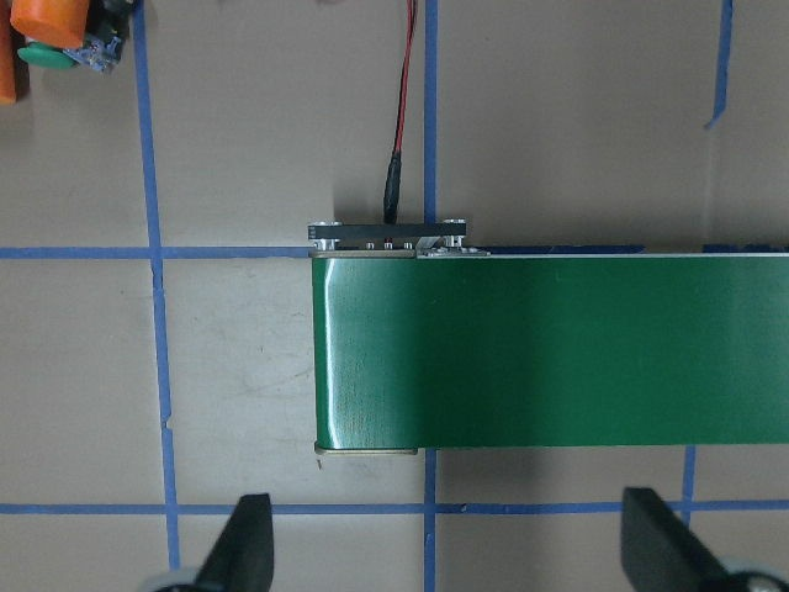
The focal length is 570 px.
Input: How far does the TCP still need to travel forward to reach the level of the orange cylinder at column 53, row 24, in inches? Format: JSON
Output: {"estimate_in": 10.9}
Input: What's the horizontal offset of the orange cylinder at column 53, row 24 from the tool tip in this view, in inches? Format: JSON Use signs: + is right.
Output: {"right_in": -10.4}
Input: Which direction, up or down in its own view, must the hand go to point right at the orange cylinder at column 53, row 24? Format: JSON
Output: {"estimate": "up"}
